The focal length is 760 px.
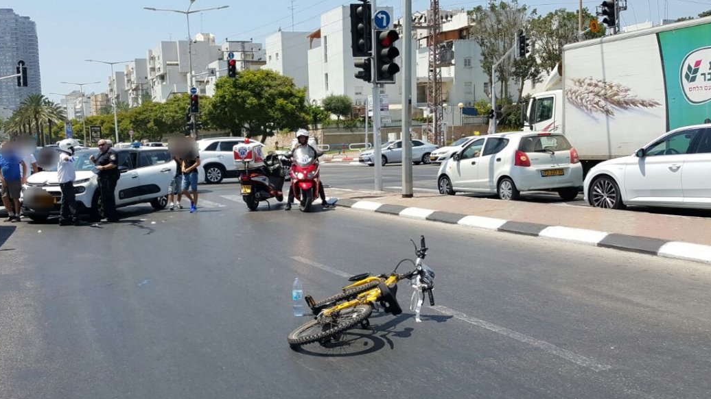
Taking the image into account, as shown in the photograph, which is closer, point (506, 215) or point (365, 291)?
point (365, 291)

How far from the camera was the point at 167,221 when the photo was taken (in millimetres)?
15603

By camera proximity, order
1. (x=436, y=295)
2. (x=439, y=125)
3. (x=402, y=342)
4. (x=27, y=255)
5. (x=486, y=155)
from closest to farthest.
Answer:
1. (x=402, y=342)
2. (x=436, y=295)
3. (x=27, y=255)
4. (x=486, y=155)
5. (x=439, y=125)

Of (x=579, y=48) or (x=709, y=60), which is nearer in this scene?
(x=709, y=60)

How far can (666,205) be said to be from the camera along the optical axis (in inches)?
515

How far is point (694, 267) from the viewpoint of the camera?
9099 mm

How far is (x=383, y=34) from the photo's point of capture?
58.6 feet

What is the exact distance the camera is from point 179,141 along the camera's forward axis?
17.7 metres

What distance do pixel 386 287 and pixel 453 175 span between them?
42.3ft

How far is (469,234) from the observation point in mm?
12434

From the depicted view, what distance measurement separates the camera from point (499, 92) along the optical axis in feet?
253

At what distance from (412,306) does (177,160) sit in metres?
11.7

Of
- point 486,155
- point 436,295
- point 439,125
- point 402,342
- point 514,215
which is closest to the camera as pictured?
point 402,342

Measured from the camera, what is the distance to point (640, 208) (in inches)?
576

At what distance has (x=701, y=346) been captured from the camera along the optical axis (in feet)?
19.0

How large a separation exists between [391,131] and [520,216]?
58067 millimetres

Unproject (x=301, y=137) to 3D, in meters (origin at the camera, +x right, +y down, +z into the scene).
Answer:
(-1.16, -1.33, 16.24)

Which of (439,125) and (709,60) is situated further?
(439,125)

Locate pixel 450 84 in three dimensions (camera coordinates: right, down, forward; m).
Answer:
(9.81, -11.93, 80.08)

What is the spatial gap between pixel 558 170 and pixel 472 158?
2207mm

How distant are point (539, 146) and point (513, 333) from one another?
11.1m

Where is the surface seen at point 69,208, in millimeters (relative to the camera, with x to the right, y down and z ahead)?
(-5876, 172, 15179)

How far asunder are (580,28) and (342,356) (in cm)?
3706
